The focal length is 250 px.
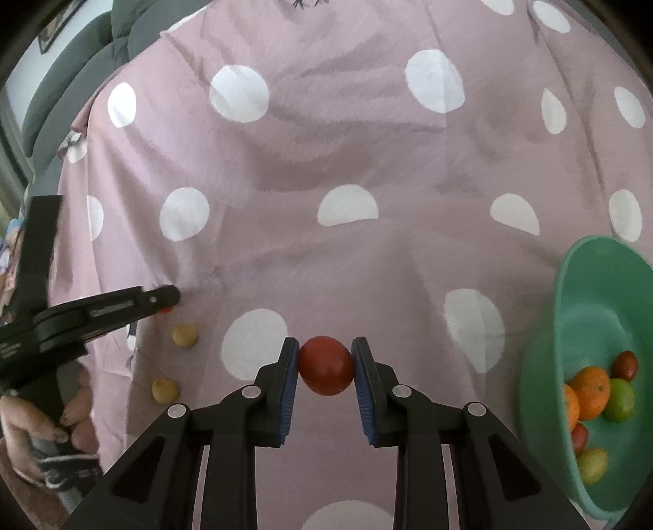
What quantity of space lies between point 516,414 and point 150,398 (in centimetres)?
31.4

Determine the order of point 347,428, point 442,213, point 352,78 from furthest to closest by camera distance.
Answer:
point 442,213
point 352,78
point 347,428

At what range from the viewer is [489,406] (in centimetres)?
12.8

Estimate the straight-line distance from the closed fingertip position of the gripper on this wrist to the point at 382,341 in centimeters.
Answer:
7.1

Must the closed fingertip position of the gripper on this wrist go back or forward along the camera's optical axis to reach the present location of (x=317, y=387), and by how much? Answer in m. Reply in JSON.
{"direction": "back", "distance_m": 0.022}

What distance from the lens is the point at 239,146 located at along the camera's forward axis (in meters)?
0.233

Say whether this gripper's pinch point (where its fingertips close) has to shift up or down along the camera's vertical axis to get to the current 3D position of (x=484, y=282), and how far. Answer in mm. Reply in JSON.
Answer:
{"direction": "up", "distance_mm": 34}

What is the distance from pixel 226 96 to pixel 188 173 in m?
0.109

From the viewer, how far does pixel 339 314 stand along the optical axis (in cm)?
21.1

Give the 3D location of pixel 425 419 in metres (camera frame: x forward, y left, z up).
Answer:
(0.063, -0.030, -0.042)

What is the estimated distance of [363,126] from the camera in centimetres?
21.6

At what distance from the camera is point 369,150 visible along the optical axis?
0.235 m

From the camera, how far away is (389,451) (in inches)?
5.33

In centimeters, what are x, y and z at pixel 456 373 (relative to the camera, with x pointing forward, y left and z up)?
(13.0, -8.0, -5.7)

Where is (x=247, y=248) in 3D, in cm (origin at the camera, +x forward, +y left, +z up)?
(24.5, 7.9, 3.1)

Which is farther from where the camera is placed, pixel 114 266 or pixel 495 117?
pixel 114 266

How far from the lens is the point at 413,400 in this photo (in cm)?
7.3

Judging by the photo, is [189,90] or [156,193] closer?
[189,90]

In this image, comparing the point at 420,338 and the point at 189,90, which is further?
the point at 189,90

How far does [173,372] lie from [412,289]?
9.39 inches

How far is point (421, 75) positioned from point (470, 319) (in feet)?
0.750

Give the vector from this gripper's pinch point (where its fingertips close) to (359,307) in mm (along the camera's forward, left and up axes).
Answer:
(78, -28, 14)

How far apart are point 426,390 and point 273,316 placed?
146mm

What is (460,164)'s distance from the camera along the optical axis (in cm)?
23.4

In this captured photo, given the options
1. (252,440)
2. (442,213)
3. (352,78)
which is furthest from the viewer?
(442,213)

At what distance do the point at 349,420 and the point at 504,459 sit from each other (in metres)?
0.127

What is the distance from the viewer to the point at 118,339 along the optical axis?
0.253 meters
